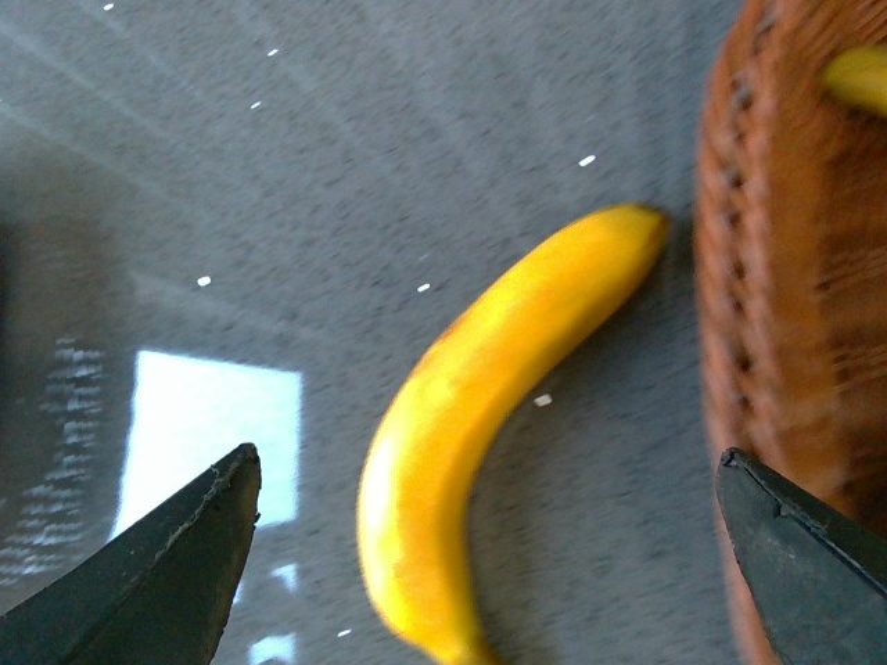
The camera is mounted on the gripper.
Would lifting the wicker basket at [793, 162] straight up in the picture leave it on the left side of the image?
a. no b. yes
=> a
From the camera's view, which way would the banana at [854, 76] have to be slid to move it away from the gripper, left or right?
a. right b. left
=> a
